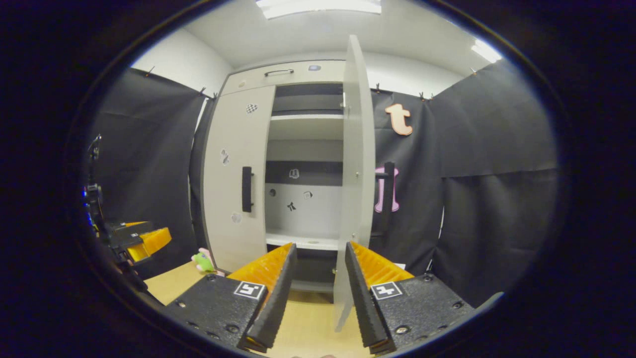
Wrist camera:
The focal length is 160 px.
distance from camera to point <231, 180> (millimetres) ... 238
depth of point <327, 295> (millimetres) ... 309
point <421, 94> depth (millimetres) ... 496
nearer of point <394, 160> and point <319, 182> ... point <319, 182>
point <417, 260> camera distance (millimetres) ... 497
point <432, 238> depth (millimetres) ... 483
